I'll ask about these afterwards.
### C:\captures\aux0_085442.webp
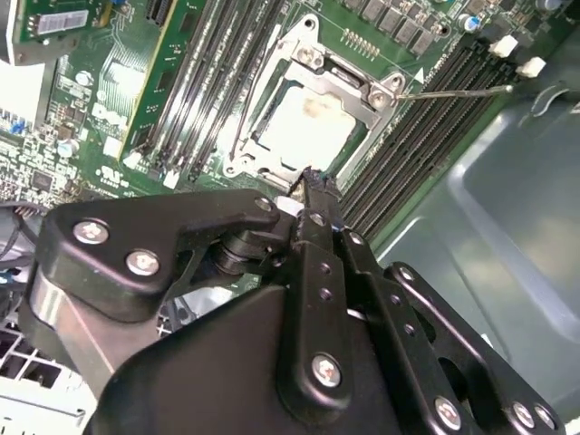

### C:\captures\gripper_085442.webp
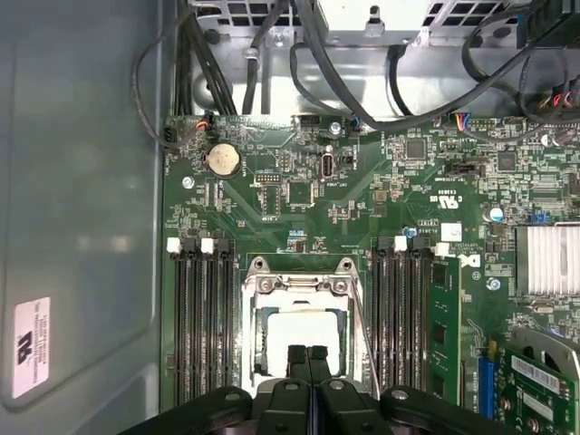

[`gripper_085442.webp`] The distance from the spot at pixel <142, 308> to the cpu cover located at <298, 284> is 93 millimetres.
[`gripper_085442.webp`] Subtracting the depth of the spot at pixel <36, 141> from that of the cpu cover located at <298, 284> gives 104 millimetres.
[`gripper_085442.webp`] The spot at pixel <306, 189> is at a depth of 230 millimetres.
